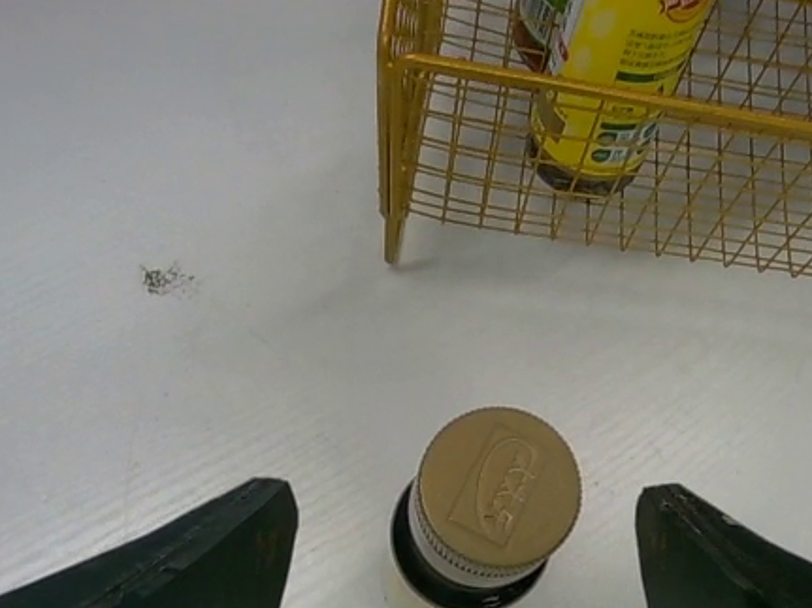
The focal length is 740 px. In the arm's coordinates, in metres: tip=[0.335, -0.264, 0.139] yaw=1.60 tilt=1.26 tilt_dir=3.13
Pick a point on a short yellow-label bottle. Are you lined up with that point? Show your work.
Short yellow-label bottle: pixel (460, 561)
Where the gripper would land, going straight down: (463, 496)
Offset right in the image ≈ -0.002 m
Offset up in the image ≈ -0.017 m
Image right, in the arm's axes = (cos(yaw), sin(yaw)) = (cos(1.60), sin(1.60)) = (-0.029, 1.000)
Image up, in the arm's axes = (-sin(yaw), cos(yaw)) = (-1.000, -0.029)
Move = offset right × image right + offset up × image up = -0.002 × (-0.029, 1.000) + (-0.017) × (-1.000, -0.029) = (0.017, -0.002) m
Goal = tip + move = (0.335, -0.264) + (0.017, -0.002) = (0.352, -0.266) m
Length of the move = √(0.017² + (-0.002)²) = 0.017 m
Lined up (within 0.02 m)? 0.017 < 0.02, so yes
